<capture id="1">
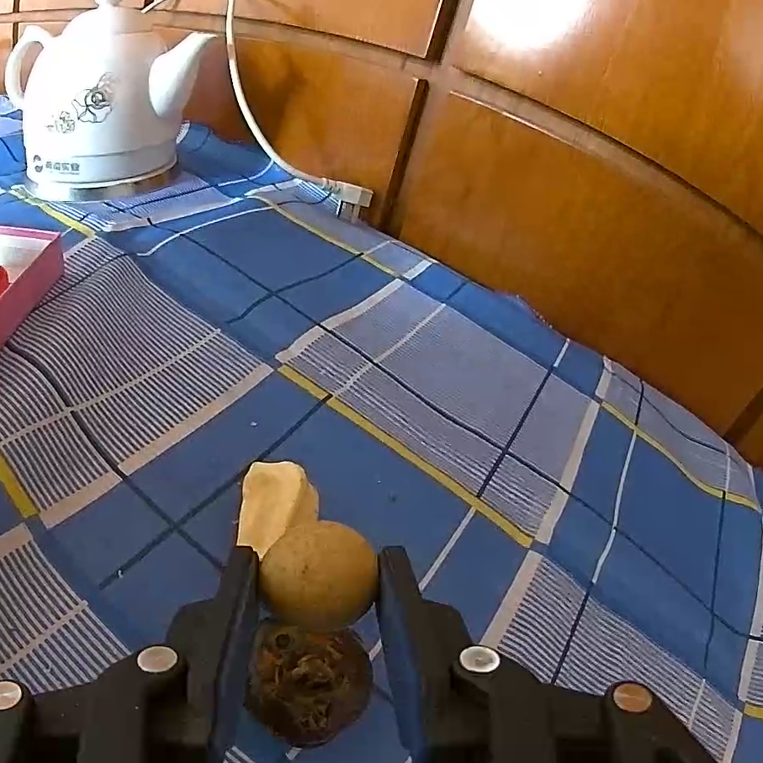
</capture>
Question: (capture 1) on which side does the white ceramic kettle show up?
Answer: left

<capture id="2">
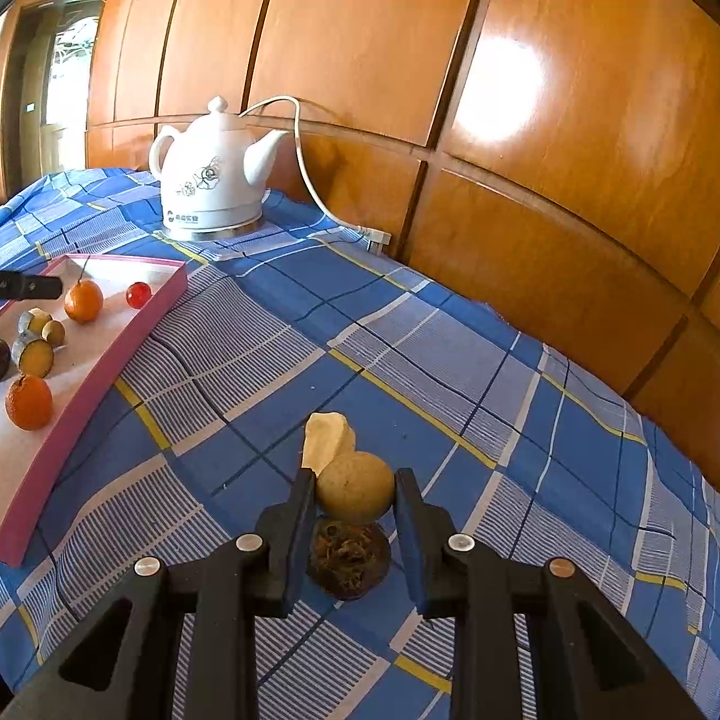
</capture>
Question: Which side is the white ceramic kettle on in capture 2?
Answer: left

